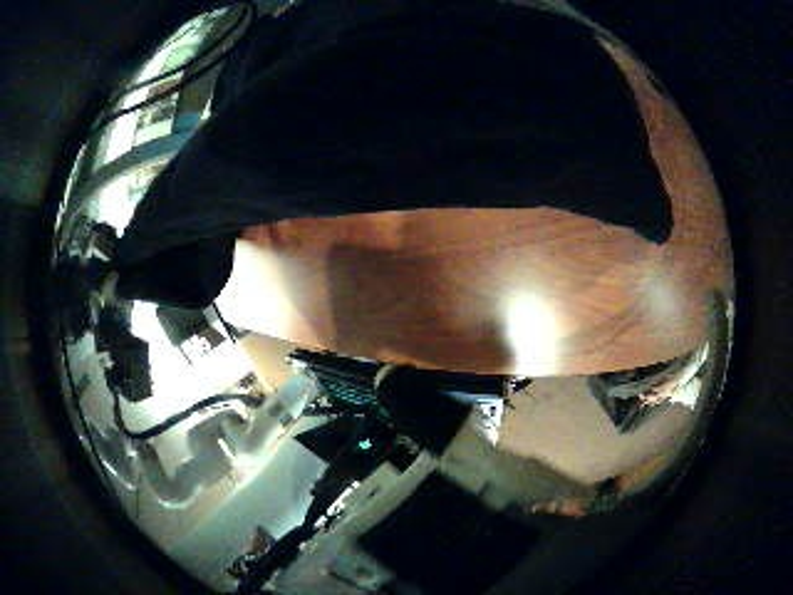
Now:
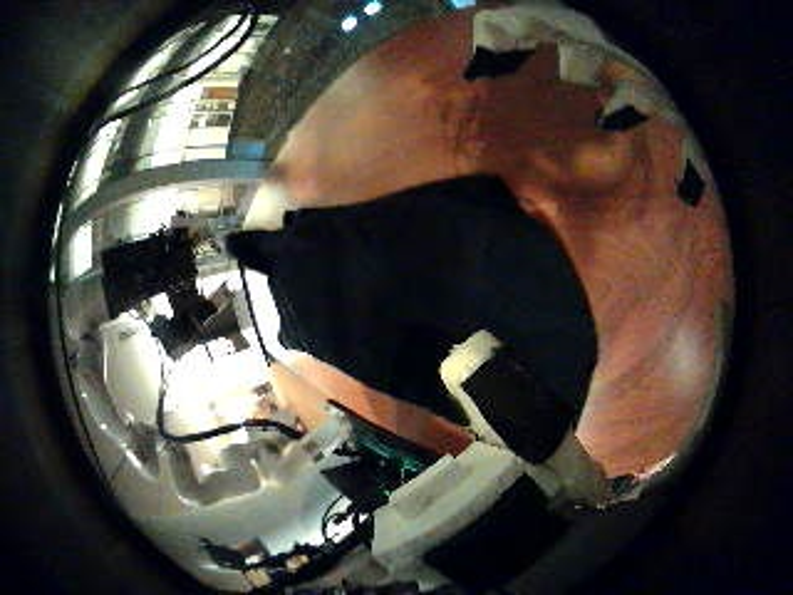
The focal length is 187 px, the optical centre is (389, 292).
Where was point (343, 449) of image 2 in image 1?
[314, 407]
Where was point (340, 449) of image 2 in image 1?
[311, 408]
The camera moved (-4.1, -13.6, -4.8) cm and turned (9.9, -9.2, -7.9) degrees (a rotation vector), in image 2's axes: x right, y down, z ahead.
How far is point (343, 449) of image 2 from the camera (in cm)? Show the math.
Same point in image 1: (314, 407)
Lens distortion: too large to triangulate
Depth ≈ 53.9 cm
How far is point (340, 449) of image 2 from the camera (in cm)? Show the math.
Same point in image 1: (311, 408)
Lens distortion: too large to triangulate
Depth ≈ 53.4 cm
